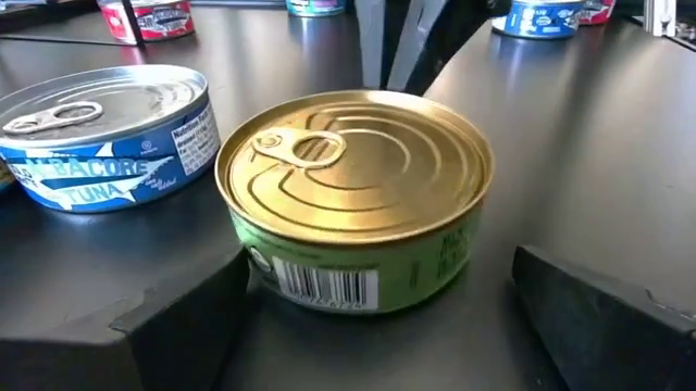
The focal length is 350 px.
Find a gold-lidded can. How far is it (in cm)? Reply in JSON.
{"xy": [353, 169], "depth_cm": 10.0}
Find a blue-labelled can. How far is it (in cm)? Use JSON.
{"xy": [110, 137], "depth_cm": 12.9}
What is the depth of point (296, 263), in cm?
8.7
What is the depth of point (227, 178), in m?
0.099
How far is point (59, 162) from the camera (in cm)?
12.8
